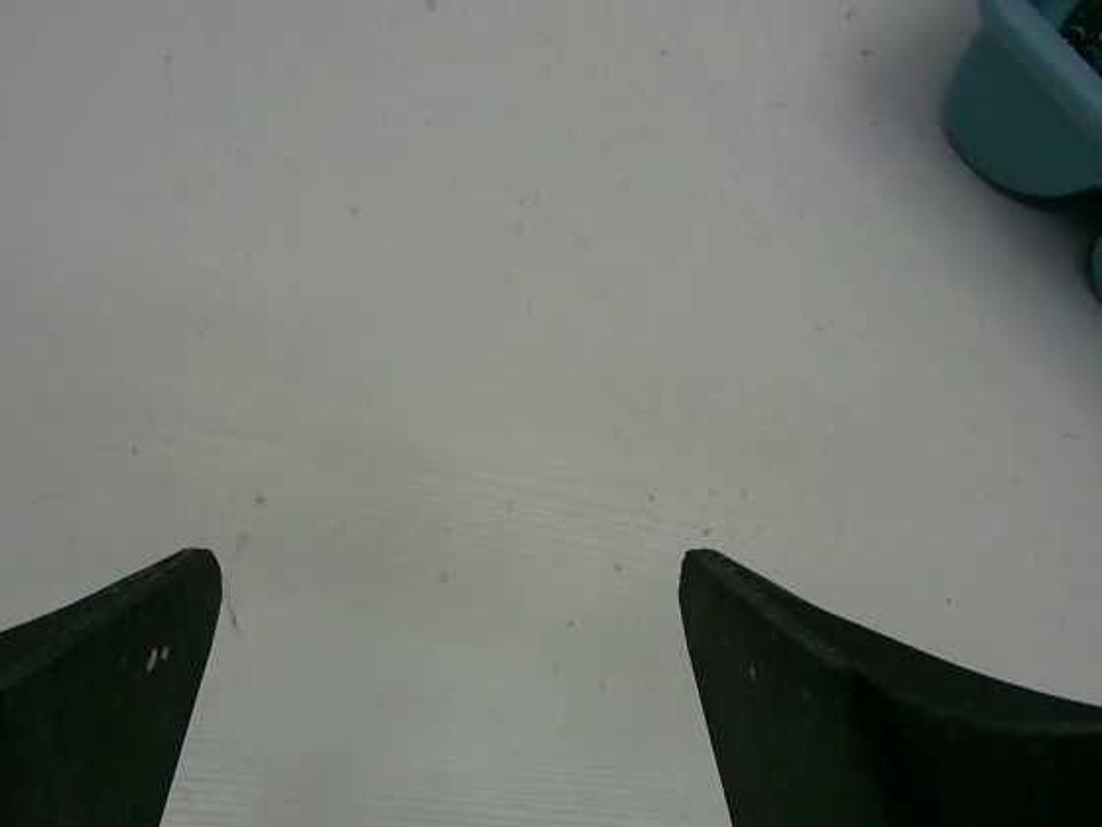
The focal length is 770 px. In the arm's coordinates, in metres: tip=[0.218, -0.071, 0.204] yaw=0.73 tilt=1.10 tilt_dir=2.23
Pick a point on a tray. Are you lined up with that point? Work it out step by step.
Tray: pixel (1034, 101)
Going straight down, the gripper lands at: (398, 615)
Offset right in the image ≈ 0.306 m
Offset up in the image ≈ 0.249 m
Image right, in the arm's axes = (cos(yaw), sin(yaw)) = (cos(0.73), sin(0.73)) = (0.745, 0.667)
Image up, in the arm's axes = (-sin(yaw), cos(yaw)) = (-0.667, 0.745)
Move = offset right × image right + offset up × image up = 0.306 × (0.745, 0.667) + 0.249 × (-0.667, 0.745) = (0.062, 0.390) m
Goal = tip + move = (0.218, -0.071) + (0.062, 0.390) = (0.280, 0.319) m
Length of the move = √(0.062² + 0.390²) = 0.395 m
Lined up (within 0.02 m)? 0.395 ≥ 0.02, so no
